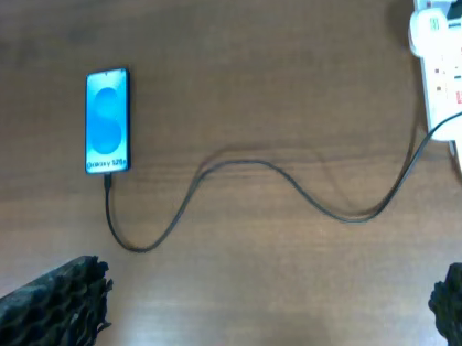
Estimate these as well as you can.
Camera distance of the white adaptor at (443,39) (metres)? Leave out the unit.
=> 0.406
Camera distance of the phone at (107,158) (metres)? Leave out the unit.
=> 0.529
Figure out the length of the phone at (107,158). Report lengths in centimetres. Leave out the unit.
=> 15.7
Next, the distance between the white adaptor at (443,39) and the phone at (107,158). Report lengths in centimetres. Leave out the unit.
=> 47.9
